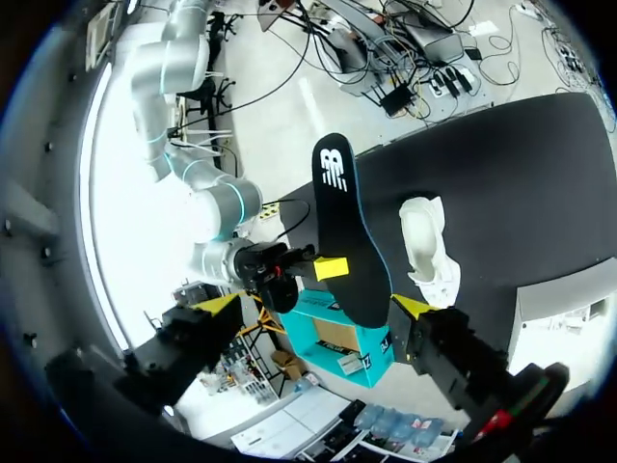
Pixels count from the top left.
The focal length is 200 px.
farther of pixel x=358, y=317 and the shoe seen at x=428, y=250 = the shoe seen at x=428, y=250
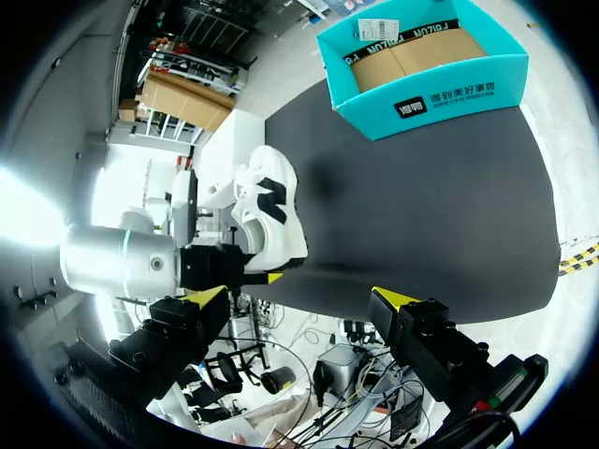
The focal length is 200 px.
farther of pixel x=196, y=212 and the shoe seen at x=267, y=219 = pixel x=196, y=212
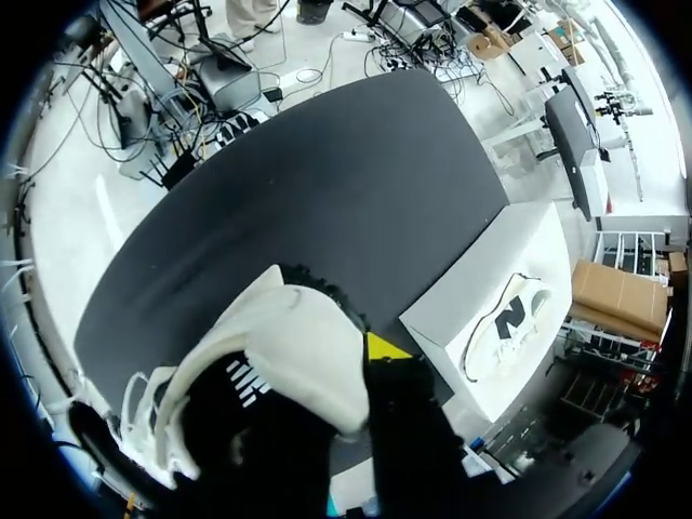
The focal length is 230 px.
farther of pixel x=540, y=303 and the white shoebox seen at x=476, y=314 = pixel x=540, y=303
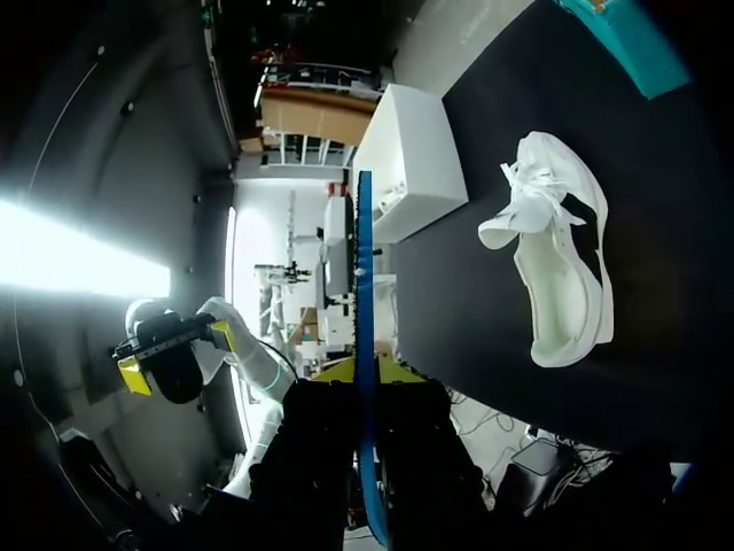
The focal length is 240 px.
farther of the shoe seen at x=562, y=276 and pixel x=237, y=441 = pixel x=237, y=441
